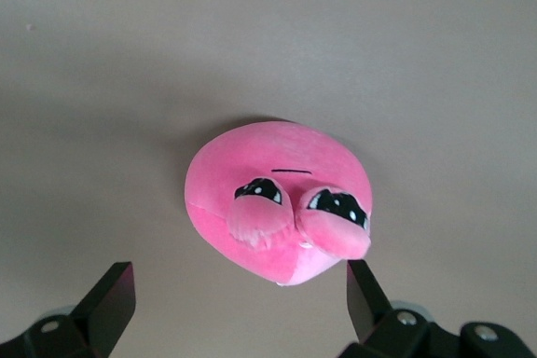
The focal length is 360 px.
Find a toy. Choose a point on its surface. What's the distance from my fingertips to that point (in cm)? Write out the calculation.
Where the fingertips would meet: at (241, 267), depth ≈ 16.4 cm
Toy: at (278, 197), depth ≈ 25.0 cm
Ahead = object depth - fingertip depth = 25.0 - 16.4 = 8.6 cm
Right of the fingertips ≈ 2.0 cm
Down from the fingertips ≈ -1.7 cm
Total distance = √(ahead² + right² + down²) = √(8.6² + 2.0² + (-1.7)²) = 9.0 cm
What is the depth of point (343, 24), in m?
0.389
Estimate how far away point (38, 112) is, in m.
0.394
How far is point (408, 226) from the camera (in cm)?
43.8
